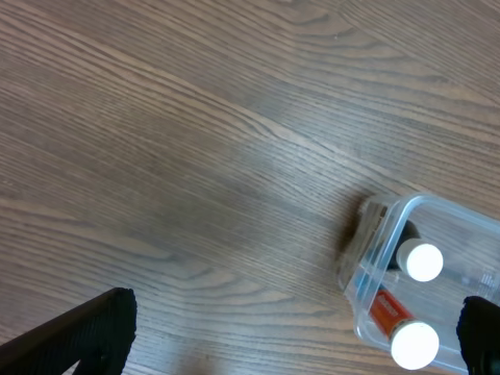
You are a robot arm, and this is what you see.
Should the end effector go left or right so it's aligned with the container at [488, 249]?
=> Confirmed: right.
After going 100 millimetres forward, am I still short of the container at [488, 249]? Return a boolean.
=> True
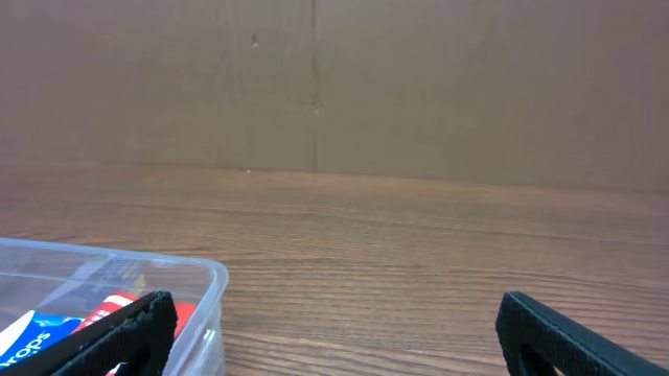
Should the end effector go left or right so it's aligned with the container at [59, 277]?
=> Confirmed: left.
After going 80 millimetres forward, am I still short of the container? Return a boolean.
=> True
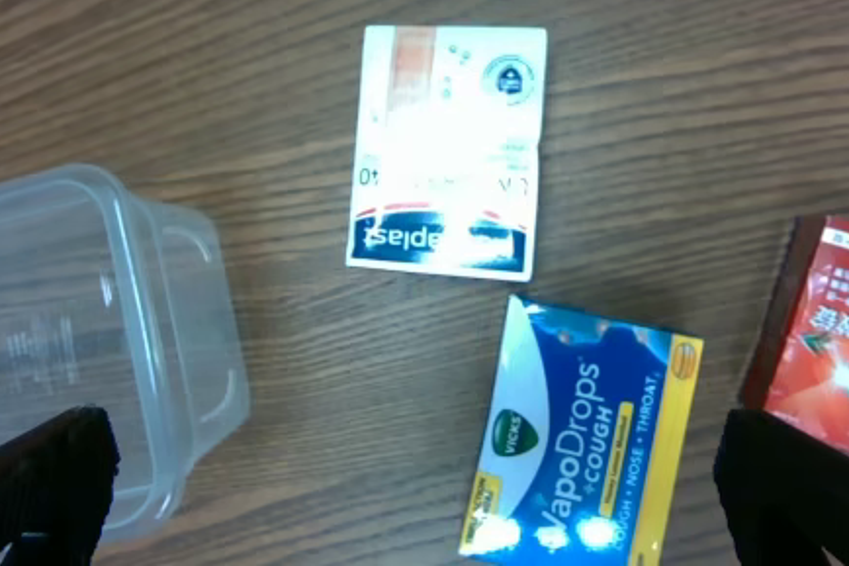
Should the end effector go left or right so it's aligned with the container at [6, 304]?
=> Confirmed: left.
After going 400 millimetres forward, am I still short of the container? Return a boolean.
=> False
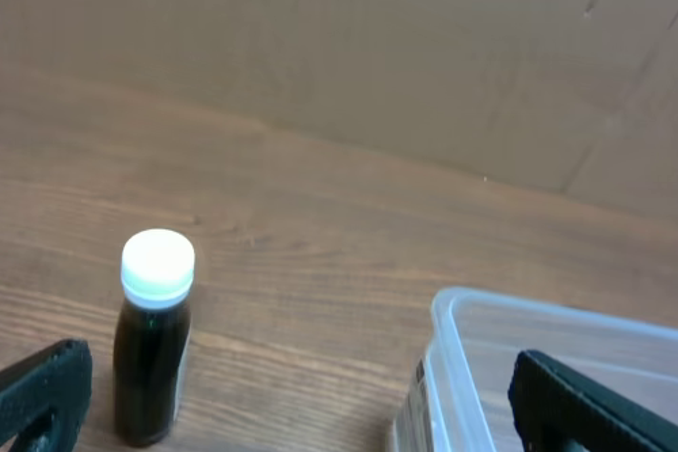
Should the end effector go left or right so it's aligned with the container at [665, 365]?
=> Confirmed: right.
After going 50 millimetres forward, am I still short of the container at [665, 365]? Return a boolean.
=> True
